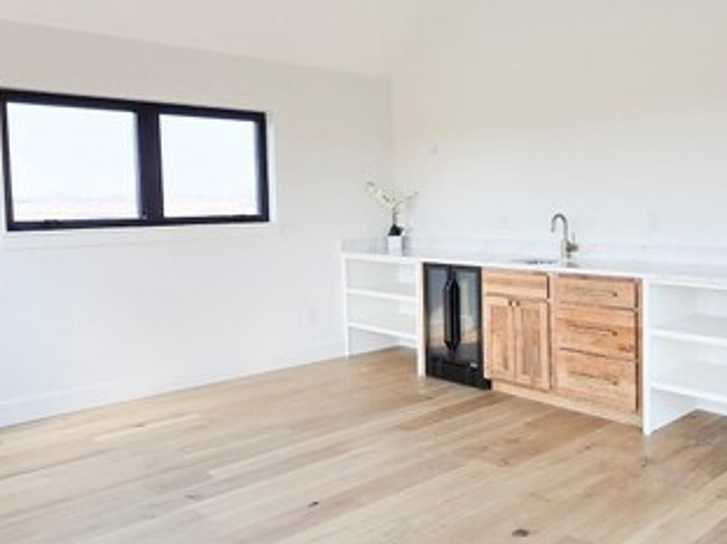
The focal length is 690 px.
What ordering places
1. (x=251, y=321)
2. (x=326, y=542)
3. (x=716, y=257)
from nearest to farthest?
(x=326, y=542) < (x=716, y=257) < (x=251, y=321)

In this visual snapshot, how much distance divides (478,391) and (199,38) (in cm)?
309

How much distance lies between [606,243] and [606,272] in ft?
2.33

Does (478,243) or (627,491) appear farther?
(478,243)

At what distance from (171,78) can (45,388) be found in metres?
2.16

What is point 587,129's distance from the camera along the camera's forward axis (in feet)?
14.6

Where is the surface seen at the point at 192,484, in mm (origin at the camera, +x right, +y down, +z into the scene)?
(-755, 970, 3357)

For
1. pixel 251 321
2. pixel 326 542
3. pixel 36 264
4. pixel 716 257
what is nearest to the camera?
pixel 326 542

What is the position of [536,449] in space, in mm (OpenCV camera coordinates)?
(907, 910, 3500)

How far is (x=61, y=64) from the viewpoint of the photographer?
177 inches

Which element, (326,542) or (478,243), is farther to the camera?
(478,243)

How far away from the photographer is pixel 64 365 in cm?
462

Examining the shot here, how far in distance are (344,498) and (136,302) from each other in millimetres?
2399

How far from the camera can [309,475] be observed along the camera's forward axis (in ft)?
11.0

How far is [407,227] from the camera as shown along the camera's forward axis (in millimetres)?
6070

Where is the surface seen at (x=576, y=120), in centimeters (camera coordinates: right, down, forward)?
(147, -105, 453)

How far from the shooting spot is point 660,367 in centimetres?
360

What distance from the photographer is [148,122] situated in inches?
193

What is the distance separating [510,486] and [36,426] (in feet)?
9.49

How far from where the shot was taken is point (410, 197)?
19.7ft

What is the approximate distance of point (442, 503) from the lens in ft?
9.67

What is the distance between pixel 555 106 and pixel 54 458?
146 inches

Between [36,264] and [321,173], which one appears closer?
[36,264]
